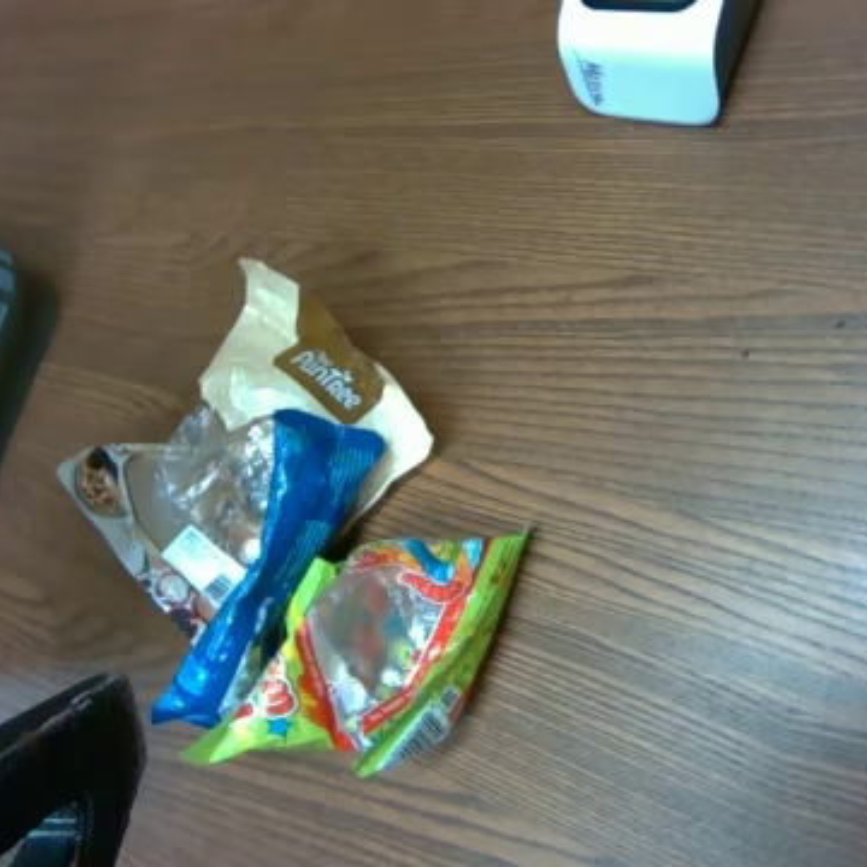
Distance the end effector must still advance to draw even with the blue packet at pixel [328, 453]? Approximately 33.0 centimetres.
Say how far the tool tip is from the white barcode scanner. Distance is 38.3 centimetres.
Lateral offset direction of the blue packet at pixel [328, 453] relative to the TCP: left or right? That's left.
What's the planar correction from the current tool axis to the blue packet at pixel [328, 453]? Move the gripper 10.7 centimetres left and 12.8 centimetres down.
